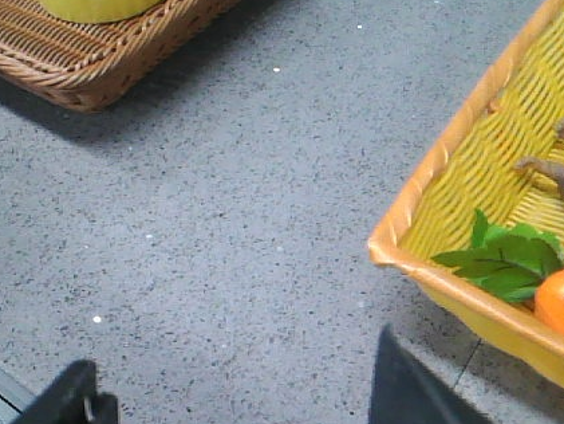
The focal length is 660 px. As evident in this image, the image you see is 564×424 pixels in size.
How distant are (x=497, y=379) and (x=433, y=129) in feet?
0.604

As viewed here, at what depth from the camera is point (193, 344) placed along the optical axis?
0.352 m

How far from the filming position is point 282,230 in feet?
1.326

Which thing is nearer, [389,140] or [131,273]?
[131,273]

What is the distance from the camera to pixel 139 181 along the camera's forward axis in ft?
1.404

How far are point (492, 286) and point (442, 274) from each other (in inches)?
2.49

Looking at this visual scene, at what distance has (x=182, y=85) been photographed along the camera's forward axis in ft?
1.611

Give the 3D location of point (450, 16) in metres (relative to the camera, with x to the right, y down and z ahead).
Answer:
(0.134, -0.156, 0.548)

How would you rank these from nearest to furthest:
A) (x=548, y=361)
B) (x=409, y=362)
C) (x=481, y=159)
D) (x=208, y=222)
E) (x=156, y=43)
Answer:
(x=409, y=362) < (x=548, y=361) < (x=481, y=159) < (x=208, y=222) < (x=156, y=43)

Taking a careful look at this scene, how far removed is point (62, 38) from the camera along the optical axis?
50.9 cm

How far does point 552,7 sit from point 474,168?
0.146 metres

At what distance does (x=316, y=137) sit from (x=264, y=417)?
20.4 cm

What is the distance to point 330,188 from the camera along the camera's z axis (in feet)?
1.400

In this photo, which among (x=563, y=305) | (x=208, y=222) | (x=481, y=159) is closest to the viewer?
(x=563, y=305)

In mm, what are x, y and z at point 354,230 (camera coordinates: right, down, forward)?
(44, 11, 405)

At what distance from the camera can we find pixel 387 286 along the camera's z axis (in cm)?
37.9

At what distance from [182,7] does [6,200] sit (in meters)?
0.173

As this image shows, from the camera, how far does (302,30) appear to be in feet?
1.757

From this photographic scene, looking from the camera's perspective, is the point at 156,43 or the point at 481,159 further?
the point at 156,43

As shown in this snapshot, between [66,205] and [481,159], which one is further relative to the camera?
[66,205]

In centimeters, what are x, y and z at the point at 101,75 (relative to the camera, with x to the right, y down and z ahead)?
(-11.2, -8.4, 40.3)

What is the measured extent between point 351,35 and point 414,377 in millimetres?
464

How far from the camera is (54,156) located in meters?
0.441
